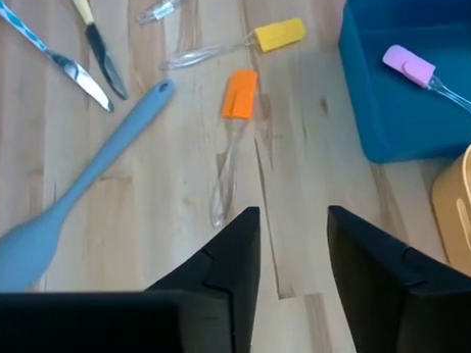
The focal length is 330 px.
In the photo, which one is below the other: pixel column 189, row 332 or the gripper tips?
pixel column 189, row 332
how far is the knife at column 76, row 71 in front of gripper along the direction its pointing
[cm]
~28.6 cm
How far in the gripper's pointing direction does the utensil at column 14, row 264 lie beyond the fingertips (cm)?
~15.9 cm
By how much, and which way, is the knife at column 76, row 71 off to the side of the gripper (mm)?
left: 225 mm
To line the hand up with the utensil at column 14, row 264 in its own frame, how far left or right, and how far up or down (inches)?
left: 9.7 in, down: 5.4 in
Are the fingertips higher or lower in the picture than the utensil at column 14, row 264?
higher
